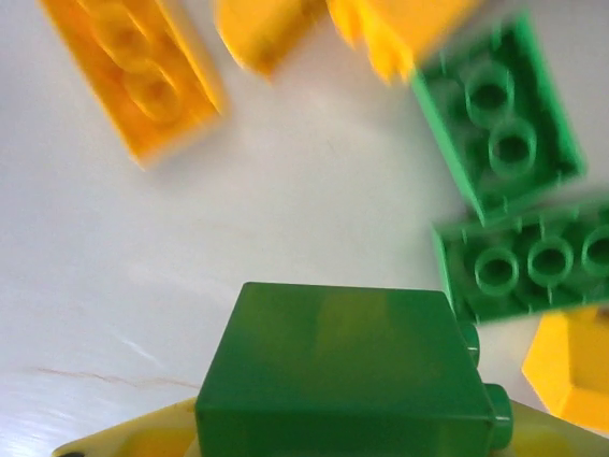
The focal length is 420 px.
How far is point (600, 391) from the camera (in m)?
0.126
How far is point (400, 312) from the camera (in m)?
0.073
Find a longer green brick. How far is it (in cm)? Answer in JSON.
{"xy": [595, 252], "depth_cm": 12.8}
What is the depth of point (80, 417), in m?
0.179
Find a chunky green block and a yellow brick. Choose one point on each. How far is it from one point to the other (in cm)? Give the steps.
Chunky green block: at (488, 99), depth ≈ 11.8 cm
Yellow brick: at (593, 368), depth ≈ 12.9 cm
Gap across the image ≈ 8.7 cm
Depth gap = 12.9 − 11.8 = 1.1 cm
Total distance = √(gap across the image² + depth gap²) = √(8.7² + 1.1²) = 8.8 cm
